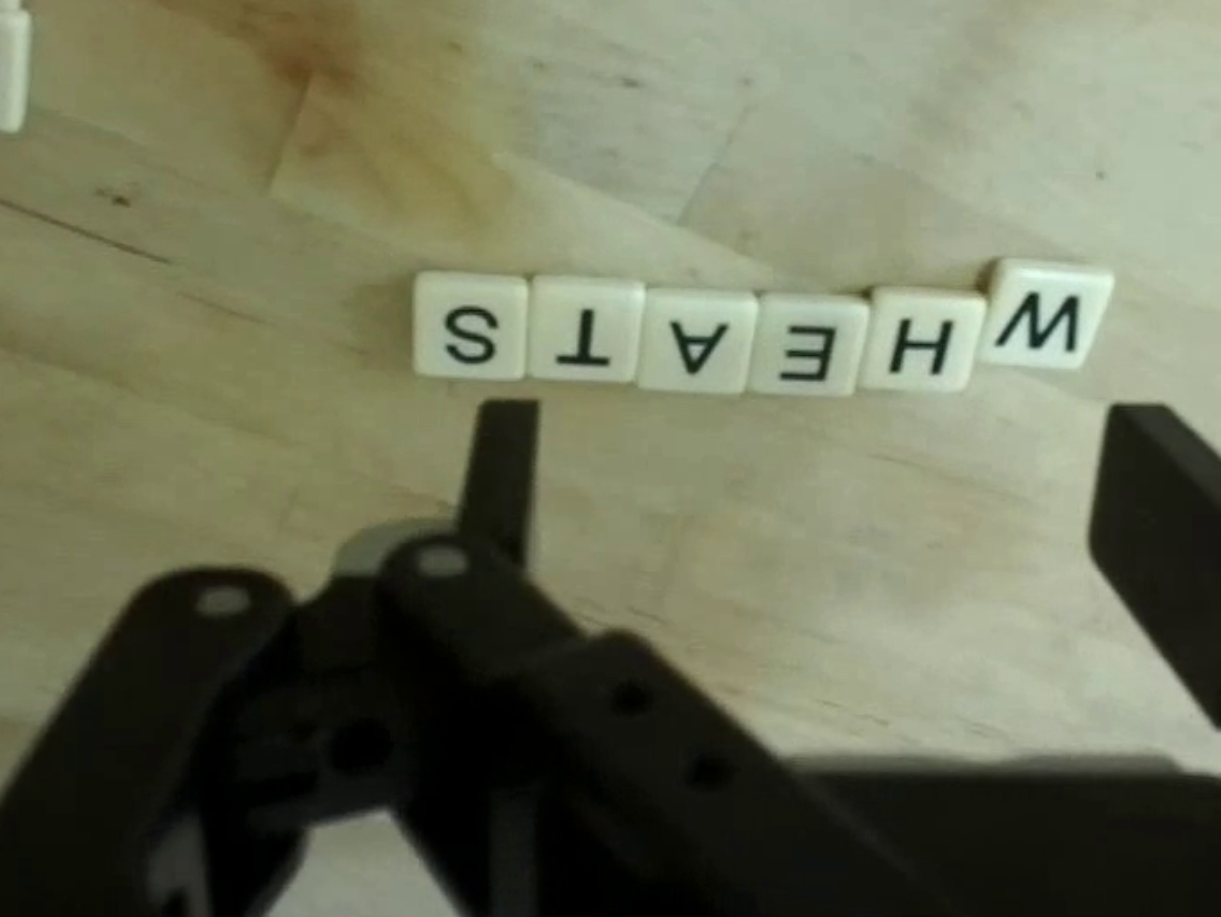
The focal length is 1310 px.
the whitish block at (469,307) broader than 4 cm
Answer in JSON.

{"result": false}

